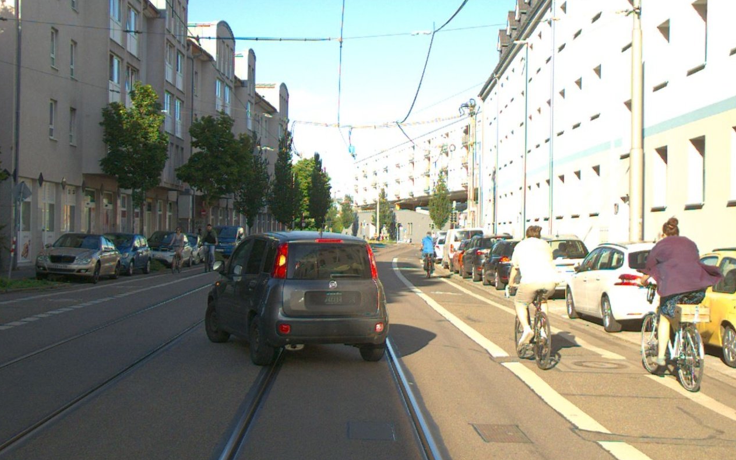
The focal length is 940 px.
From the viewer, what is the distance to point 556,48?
3705 centimetres

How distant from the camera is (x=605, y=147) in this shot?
29.7 m

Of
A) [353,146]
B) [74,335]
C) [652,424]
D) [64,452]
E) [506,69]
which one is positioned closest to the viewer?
[64,452]

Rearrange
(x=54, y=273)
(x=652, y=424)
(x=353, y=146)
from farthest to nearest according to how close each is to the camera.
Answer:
(x=353, y=146), (x=54, y=273), (x=652, y=424)

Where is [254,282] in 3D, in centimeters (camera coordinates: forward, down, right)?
(1135, 60, -136)

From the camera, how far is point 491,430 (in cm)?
764

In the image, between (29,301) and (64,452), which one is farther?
(29,301)

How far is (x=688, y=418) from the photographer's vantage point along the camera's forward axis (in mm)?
8580

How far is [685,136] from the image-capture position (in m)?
22.7

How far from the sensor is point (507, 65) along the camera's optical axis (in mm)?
52203

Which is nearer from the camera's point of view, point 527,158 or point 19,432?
point 19,432

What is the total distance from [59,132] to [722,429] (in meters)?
33.8

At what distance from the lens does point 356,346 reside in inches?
449

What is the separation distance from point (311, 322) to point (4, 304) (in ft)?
36.2

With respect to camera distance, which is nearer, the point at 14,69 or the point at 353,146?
the point at 14,69

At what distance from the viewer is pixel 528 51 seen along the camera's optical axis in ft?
146

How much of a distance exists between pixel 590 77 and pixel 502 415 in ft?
82.3

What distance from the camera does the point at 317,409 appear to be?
8295 millimetres

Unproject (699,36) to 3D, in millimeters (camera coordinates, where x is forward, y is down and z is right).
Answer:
(22340, -4380, 7868)

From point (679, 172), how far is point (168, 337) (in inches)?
565

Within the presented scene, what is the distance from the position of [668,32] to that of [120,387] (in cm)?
1981

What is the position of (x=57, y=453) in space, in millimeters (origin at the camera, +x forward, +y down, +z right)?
(6541, 1478, -2158)

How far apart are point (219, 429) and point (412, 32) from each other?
14778 mm
